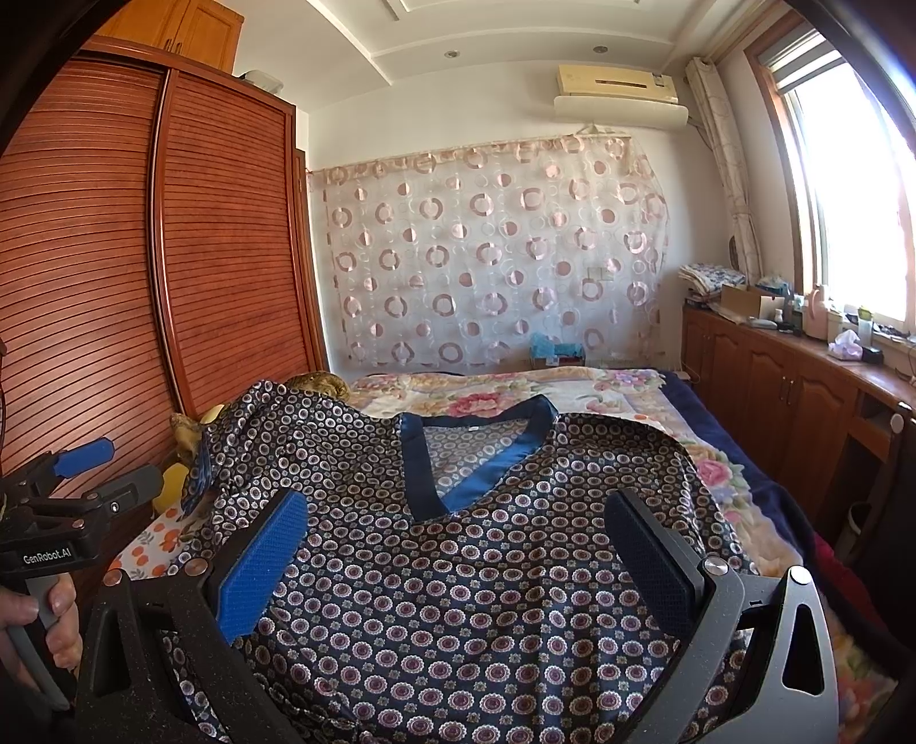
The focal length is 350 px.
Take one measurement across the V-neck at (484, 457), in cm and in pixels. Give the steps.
Actual size: about 16.9 cm
Opposite edges: (404, 468), (534, 451)
Size in the image = sqrt((534 - 404)^2 + (468 - 451)^2) = 131 px
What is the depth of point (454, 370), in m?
2.528
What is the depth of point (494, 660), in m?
0.182
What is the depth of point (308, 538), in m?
0.310
